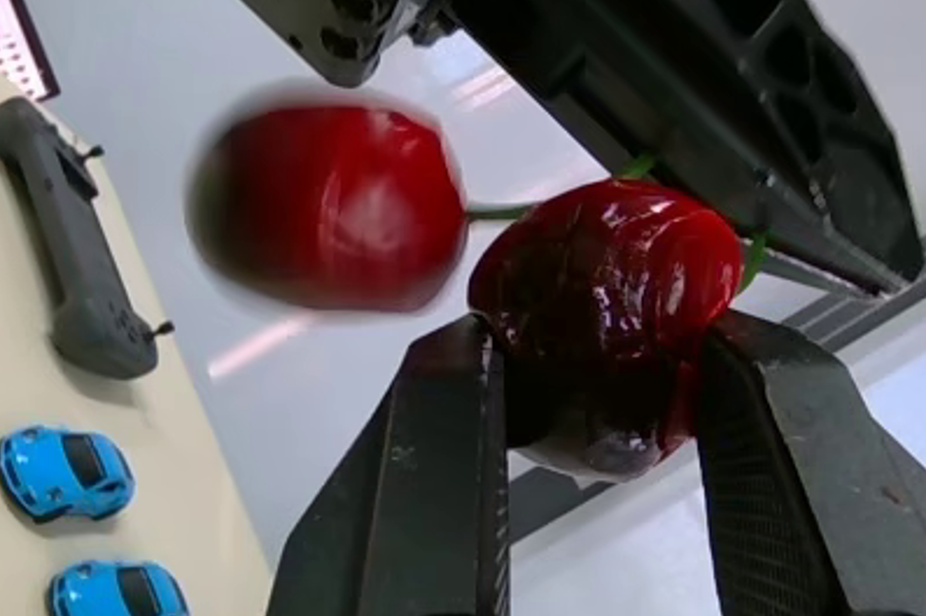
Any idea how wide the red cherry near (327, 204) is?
Maybe 36 mm.
